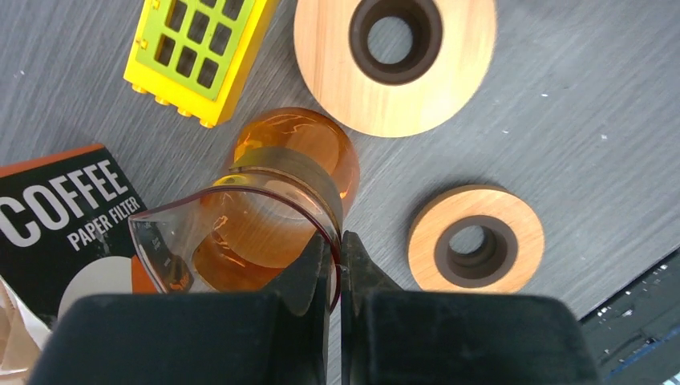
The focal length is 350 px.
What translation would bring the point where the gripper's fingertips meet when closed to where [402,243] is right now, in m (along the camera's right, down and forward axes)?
(0.054, 0.022, 0.136)

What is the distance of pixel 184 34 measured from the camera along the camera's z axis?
0.673 ft

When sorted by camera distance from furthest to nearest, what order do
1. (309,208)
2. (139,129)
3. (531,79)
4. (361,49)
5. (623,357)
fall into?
(623,357)
(139,129)
(531,79)
(361,49)
(309,208)

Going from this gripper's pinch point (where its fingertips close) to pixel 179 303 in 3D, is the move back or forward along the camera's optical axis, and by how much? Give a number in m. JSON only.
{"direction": "back", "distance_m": 0.116}

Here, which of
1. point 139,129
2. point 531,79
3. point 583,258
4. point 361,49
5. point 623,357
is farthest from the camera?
point 623,357

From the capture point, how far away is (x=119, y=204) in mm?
252

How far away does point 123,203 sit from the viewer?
257mm

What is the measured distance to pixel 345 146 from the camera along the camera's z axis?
234 millimetres

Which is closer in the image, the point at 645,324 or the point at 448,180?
the point at 448,180

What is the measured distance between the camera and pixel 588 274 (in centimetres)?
28.8

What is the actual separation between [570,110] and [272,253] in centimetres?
22.9

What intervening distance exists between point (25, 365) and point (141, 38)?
18.5 centimetres

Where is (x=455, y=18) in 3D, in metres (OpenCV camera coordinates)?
(0.068, -0.104, 0.202)

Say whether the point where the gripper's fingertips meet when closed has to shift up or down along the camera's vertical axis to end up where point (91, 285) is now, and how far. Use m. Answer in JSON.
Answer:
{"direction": "down", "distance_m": 0.036}

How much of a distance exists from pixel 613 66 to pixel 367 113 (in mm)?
173

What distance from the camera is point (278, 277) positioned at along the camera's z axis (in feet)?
0.300

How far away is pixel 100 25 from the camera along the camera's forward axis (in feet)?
0.777

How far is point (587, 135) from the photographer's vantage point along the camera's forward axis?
0.817ft

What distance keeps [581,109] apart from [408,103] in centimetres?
13.2

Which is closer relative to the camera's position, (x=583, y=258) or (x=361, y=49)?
(x=361, y=49)

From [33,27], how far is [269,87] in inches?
6.60

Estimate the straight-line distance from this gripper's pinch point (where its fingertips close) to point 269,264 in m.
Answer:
0.037

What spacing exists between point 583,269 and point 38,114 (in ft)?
1.476

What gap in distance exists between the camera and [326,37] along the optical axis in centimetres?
20.4

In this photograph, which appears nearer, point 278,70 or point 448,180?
point 278,70

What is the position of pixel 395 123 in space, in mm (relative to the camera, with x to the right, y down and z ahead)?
(35, -45, 218)

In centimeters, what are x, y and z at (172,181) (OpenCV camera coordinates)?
(-13.3, -1.0, 27.5)
